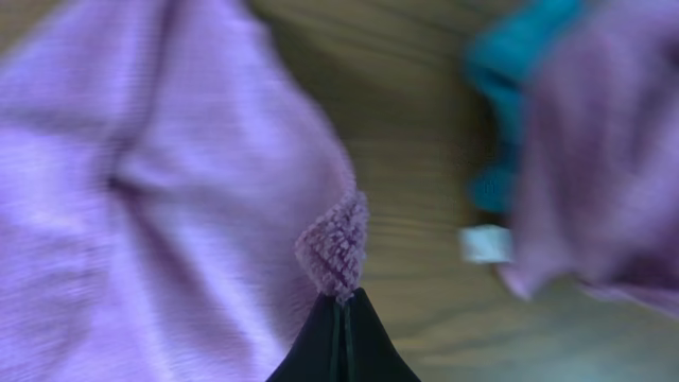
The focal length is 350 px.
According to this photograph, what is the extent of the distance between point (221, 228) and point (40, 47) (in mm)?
125

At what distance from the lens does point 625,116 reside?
0.602 ft

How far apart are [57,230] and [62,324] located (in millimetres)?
48

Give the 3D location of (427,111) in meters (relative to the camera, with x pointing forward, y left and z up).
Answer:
(0.220, -0.058, 0.050)

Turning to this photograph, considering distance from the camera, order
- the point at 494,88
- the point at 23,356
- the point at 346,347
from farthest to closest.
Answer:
the point at 494,88 → the point at 23,356 → the point at 346,347

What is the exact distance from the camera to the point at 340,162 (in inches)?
8.13

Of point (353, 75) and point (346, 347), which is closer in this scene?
point (346, 347)

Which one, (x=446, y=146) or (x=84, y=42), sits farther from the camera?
(x=446, y=146)

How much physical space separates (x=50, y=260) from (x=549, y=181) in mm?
276

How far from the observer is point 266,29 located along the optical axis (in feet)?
0.66

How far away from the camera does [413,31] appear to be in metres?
0.22

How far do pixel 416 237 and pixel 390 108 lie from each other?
82 millimetres

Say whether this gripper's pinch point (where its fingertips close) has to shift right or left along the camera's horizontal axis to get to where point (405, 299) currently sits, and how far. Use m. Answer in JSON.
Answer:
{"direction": "right", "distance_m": 0.043}

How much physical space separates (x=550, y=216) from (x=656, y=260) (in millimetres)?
60

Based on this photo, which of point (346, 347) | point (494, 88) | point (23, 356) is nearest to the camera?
point (346, 347)

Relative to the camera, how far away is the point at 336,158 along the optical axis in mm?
206

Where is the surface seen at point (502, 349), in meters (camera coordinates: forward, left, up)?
(0.226, -0.110, -0.106)

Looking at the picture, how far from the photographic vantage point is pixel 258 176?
197 mm

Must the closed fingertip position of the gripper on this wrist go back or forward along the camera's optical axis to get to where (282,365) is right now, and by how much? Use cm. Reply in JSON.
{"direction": "back", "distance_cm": 3.7}

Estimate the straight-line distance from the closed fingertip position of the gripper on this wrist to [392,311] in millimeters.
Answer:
129

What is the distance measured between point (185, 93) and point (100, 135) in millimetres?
48

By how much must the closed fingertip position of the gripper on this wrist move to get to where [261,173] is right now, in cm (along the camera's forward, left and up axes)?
(10.3, 4.3, 4.4)

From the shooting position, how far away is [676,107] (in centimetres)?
18.0

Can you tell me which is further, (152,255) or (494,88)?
(494,88)

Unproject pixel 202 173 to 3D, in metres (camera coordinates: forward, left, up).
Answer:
(0.191, 0.075, 0.009)

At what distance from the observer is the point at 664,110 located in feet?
0.59

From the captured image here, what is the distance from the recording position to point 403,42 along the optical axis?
0.22 metres
